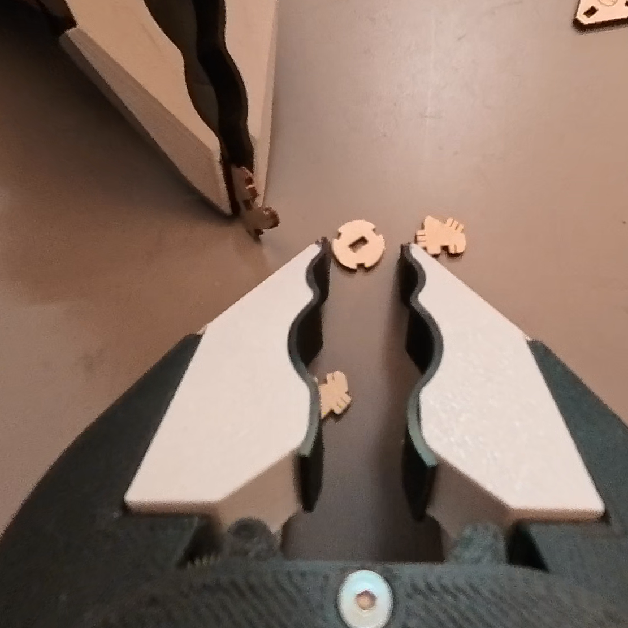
<question>What depth does the camera see point column 417, row 422 at? Use m. Number only.</question>
<answer>0.076</answer>
<question>What depth does the camera see point column 525, row 44 at? Use m. Number only.</question>
<answer>0.164</answer>
<question>What depth does the camera see point column 336, row 30 at? Use m. Number only.</question>
<answer>0.173</answer>
<question>What depth does the camera see point column 418, row 12 at? Use m. Number only.</question>
<answer>0.171</answer>
<question>What depth does the camera see point column 596, row 422 at? Use m. Number only.</question>
<answer>0.071</answer>
<question>What depth does the camera see point column 138, row 314 at? Use m. Number only.</question>
<answer>0.159</answer>
<question>What depth would a depth sensor at the camera report for point column 328, row 479? Use m. Number only.</question>
<answer>0.143</answer>
